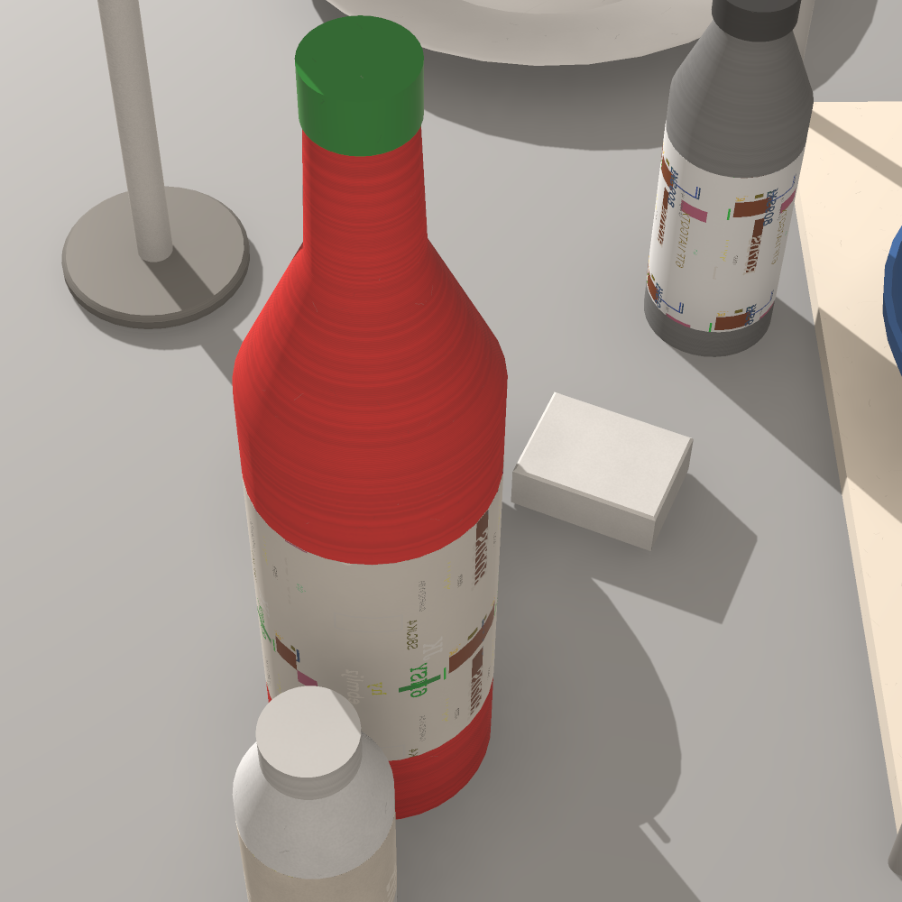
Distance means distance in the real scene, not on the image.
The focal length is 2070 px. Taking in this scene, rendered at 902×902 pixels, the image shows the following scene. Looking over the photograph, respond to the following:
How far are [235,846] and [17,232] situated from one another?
0.989 ft

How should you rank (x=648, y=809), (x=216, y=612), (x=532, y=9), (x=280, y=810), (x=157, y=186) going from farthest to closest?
1. (x=532, y=9)
2. (x=157, y=186)
3. (x=216, y=612)
4. (x=648, y=809)
5. (x=280, y=810)

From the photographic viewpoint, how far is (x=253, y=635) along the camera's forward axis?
73.9 centimetres

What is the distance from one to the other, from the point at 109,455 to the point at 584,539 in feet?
0.601

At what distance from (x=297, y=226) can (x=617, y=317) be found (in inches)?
5.52

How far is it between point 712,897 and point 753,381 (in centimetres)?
22.3

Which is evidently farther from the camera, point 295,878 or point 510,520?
point 510,520

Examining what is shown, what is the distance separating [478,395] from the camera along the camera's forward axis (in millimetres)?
553

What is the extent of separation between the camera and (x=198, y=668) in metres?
0.730

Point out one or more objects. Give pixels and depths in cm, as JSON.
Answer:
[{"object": "block", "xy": [602, 471], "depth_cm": 76.0}]

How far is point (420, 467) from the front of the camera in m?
0.548

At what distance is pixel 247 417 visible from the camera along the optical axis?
0.558 meters

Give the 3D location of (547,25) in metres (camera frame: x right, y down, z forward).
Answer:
(0.044, -0.191, 0.931)

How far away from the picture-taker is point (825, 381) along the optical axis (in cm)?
81.0

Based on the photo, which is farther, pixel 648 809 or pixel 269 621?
pixel 648 809

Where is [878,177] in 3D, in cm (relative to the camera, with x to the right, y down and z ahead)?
(18.0, -11.5, 86.9)

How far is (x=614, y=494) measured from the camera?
2.470ft

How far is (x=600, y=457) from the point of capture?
763mm
